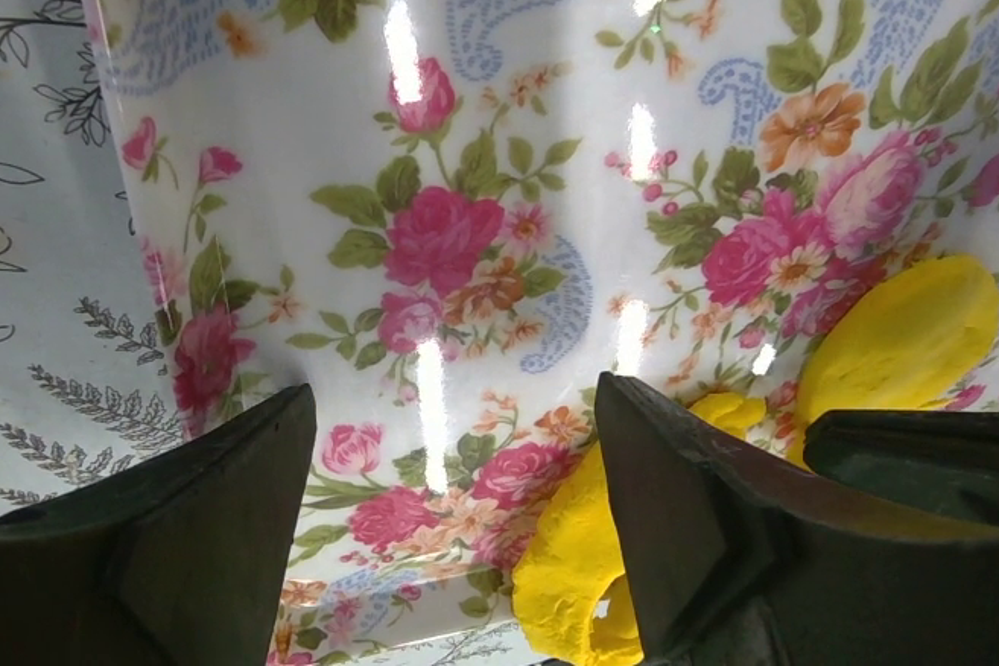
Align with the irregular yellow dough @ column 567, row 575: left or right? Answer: Easy: right.
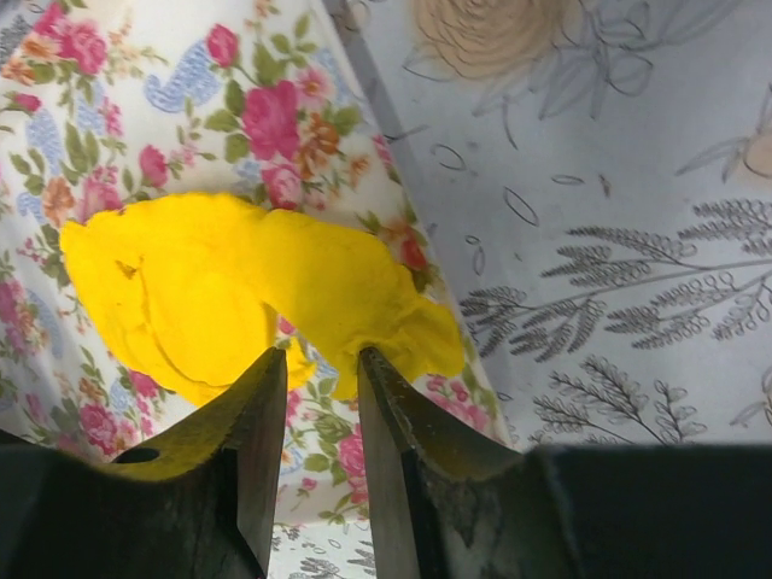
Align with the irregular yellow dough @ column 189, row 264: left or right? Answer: Easy: left.
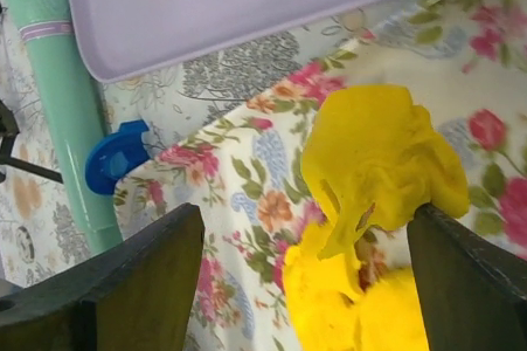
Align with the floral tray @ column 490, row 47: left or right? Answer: Easy: right.
